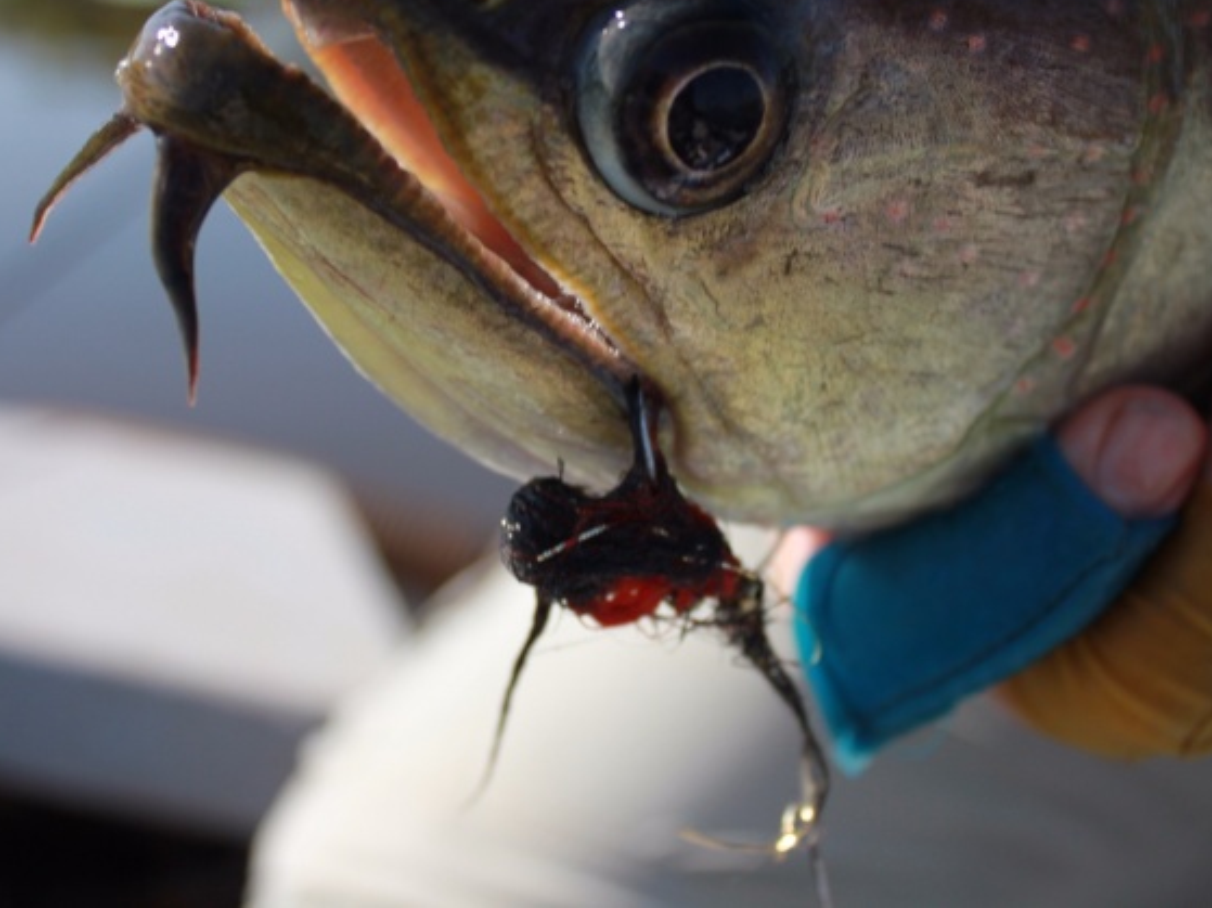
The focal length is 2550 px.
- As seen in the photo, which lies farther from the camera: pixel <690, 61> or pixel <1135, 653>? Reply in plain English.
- pixel <1135, 653>
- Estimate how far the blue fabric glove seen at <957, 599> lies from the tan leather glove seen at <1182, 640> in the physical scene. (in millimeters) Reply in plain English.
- Around 28 mm, point to point.
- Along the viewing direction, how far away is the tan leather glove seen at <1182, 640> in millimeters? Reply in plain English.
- The depth is 310 mm.
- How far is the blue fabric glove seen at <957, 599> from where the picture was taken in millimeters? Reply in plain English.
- The blue fabric glove seen at <957, 599> sits about 310 mm away.
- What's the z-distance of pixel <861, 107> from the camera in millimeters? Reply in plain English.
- Its depth is about 259 mm.
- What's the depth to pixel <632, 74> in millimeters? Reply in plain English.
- Its depth is about 247 mm.
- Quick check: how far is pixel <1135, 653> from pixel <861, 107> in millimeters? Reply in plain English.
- Close to 92 mm.
